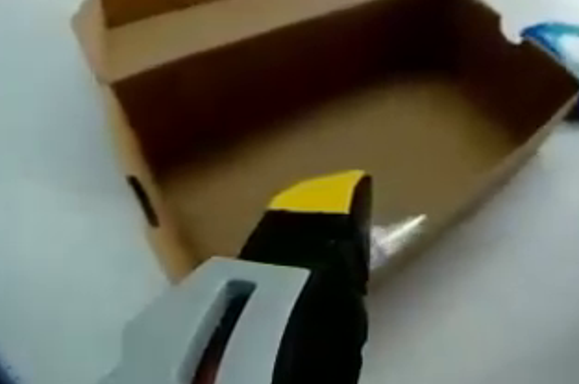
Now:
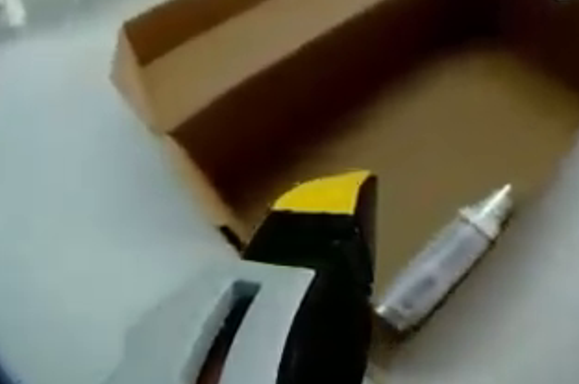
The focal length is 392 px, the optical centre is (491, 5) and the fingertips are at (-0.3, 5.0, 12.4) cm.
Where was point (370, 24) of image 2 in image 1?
[319, 33]
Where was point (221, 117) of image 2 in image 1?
[161, 87]
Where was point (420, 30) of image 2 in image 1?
[371, 51]
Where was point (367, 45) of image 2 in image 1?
[313, 52]
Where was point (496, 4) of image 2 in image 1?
[457, 43]
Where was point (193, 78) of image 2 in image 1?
[148, 46]
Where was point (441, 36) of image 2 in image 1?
[395, 60]
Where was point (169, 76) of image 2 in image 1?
[128, 41]
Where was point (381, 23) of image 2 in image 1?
[331, 34]
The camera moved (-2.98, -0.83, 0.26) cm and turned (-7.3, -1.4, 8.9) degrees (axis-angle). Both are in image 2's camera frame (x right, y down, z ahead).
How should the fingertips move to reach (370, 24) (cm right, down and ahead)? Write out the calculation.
Match in image 1: (319, 33)
Lens distortion: too large to triangulate
Estimated depth ≈ 25.7 cm
Right of the camera ≈ -8.2 cm
Down from the camera ≈ 1.3 cm
From the fingertips = (right, down, depth) - fingertips = (-8.2, 1.3, 25.7) - (-0.3, 5.0, 12.4) = (-7.9, -3.7, 13.3) cm
Would the fingertips close on that exact spot? no
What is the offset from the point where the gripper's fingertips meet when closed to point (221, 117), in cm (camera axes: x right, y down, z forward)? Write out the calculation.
Match in image 1: (161, 87)
Lens distortion: too large to triangulate
Estimated depth ≈ 16.9 cm
Right of the camera ≈ -14.6 cm
Down from the camera ≈ 6.1 cm
From the fingertips = (right, down, depth) - fingertips = (-14.6, 6.1, 16.9) - (-0.3, 5.0, 12.4) = (-14.3, 1.1, 4.5) cm
Would the fingertips close on that exact spot? no
